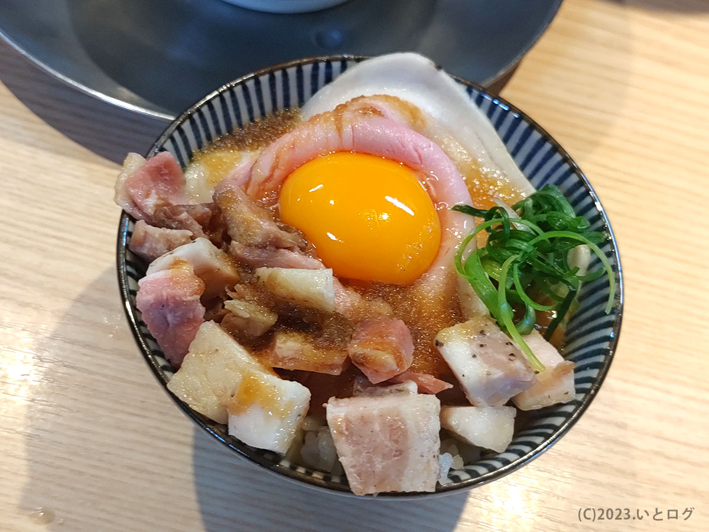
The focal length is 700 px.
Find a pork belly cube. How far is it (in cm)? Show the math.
Location: (386, 441)
Opposite edges: (327, 415), (439, 464)
Size in the image = sqrt((439 - 327)^2 + (464 - 415)^2) = 122 px
Real size ≈ 2.5 cm
Distance from the camera = focal length * real size / size in the image = 700 * 2.5 / 122 = 14.3 cm
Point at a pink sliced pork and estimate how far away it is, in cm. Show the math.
Location: (369, 141)
Opposite edges: (284, 135), (471, 220)
Size in the image = sqrt((471 - 284)^2 + (220 - 135)^2) = 205 px
Real size ≈ 5.5 cm
Distance from the camera = focal length * real size / size in the image = 700 * 5.5 / 205 = 18.8 cm
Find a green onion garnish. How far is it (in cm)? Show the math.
Location: (529, 262)
Opposite edges: (532, 367), (545, 185)
Size in the image = sqrt((545 - 532)^2 + (367 - 185)^2) = 182 px
Real size ≈ 4.4 cm
Distance from the camera = focal length * real size / size in the image = 700 * 4.4 / 182 = 16.9 cm
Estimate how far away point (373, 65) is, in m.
0.20
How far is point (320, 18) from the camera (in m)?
0.24
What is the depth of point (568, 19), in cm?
26.1
